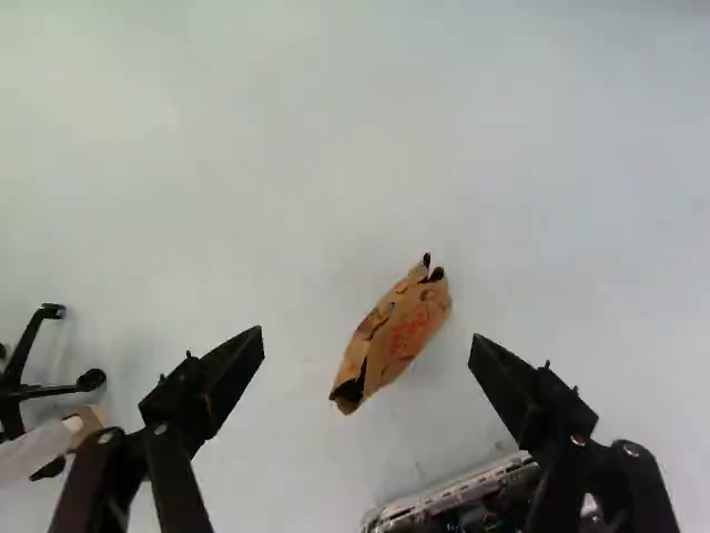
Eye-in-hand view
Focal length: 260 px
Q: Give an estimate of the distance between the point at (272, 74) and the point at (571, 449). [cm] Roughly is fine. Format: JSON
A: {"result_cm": 144}
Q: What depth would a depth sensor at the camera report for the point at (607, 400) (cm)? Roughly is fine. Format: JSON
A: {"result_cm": 72}
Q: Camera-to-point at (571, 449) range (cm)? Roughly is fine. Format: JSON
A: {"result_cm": 10}
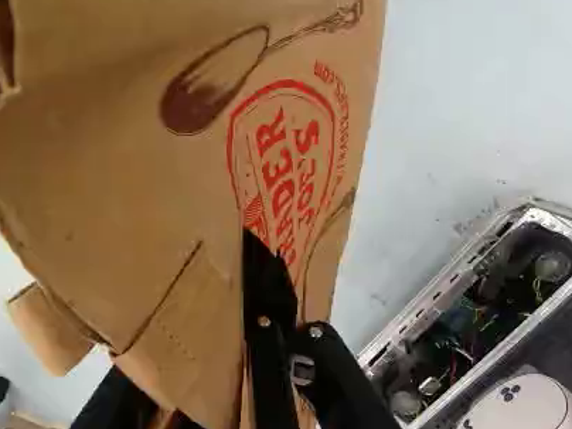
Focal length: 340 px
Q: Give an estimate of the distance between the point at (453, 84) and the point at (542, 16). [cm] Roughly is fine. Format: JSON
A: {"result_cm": 19}
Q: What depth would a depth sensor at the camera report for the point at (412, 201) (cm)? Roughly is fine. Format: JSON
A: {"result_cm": 79}
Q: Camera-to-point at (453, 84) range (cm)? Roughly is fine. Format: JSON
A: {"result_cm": 72}
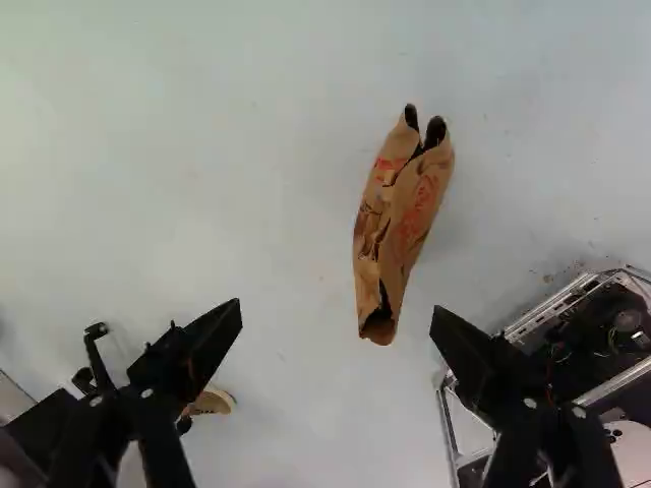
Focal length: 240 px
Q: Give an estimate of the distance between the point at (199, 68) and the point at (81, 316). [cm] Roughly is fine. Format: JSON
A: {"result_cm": 122}
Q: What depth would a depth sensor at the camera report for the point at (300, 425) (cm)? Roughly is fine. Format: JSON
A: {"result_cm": 100}
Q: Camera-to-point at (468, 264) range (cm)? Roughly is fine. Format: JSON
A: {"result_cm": 67}
